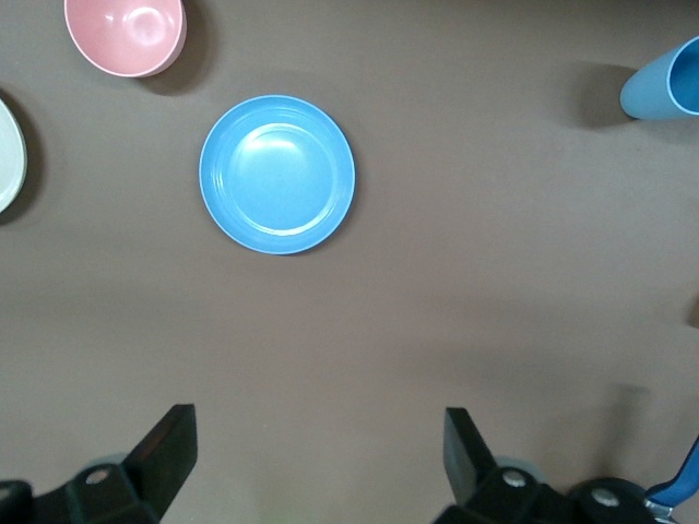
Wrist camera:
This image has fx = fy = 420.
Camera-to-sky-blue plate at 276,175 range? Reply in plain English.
Maybe 21.7 in.

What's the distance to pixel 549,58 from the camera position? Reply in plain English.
Pixel 549,58 sits about 20.4 in away.

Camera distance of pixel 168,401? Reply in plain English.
I'd say 24.4 in.

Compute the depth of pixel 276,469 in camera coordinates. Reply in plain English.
About 25.0 in.

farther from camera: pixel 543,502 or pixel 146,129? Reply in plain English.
Pixel 146,129, I'd say.

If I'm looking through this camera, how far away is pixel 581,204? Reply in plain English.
21.6 in from the camera.

